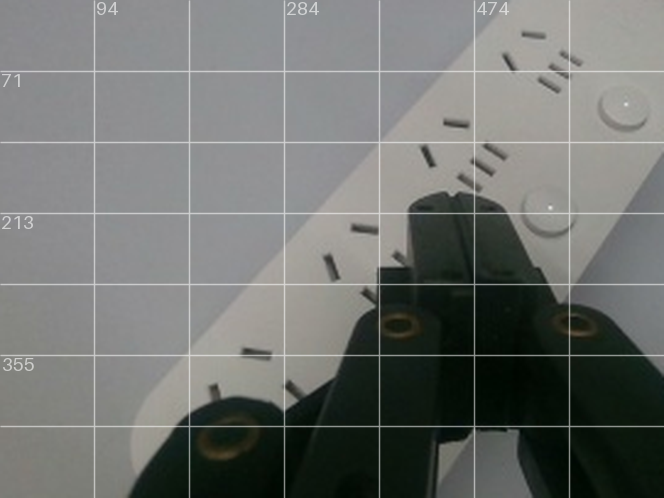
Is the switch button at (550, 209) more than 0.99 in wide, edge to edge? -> No.
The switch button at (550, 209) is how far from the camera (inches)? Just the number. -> 5.7
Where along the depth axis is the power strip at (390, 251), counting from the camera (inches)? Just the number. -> 5.6
